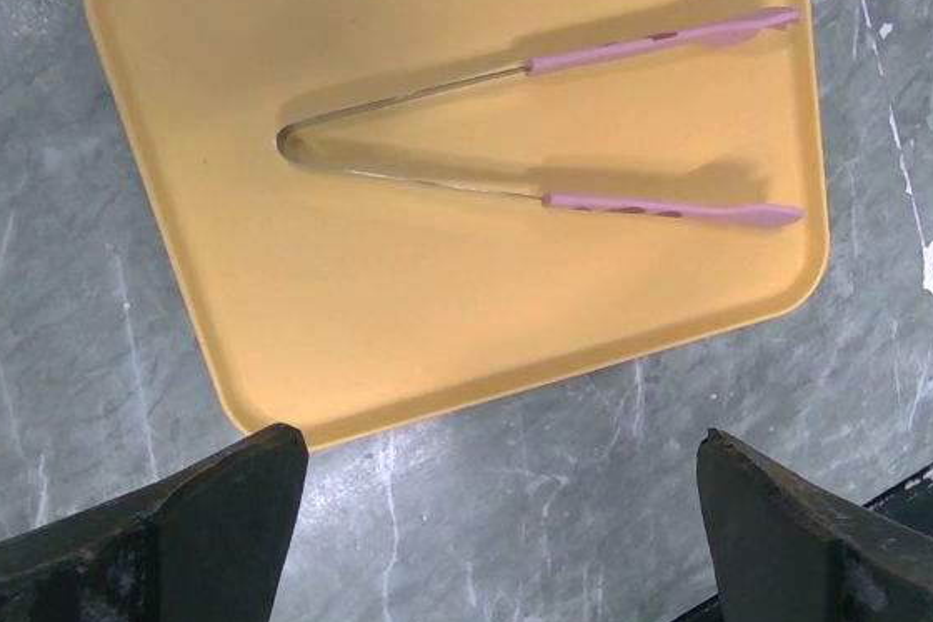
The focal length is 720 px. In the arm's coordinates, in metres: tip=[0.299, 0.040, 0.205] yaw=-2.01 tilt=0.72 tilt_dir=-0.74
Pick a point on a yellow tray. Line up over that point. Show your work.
Yellow tray: pixel (394, 300)
Going straight down, the gripper lands at: (409, 307)
Offset right in the image ~ -0.007 m
Offset up in the image ~ 0.002 m
Image right, in the arm's axes = (cos(yaw), sin(yaw)) = (cos(-2.01), sin(-2.01)) = (-0.425, -0.905)
Image up, in the arm's axes = (-sin(yaw), cos(yaw)) = (0.905, -0.425)
Move = offset right * image right + offset up * image up = -0.007 * (-0.425, -0.905) + 0.002 * (0.905, -0.425) = (0.005, 0.005) m
New position = tip + move = (0.299, 0.040) + (0.005, 0.005) = (0.304, 0.045) m
Length of the move = sqrt(0.005**2 + 0.005**2) = 0.007 m
Lined up before the move (within 0.02 m)? 0.007 < 0.02, so yes
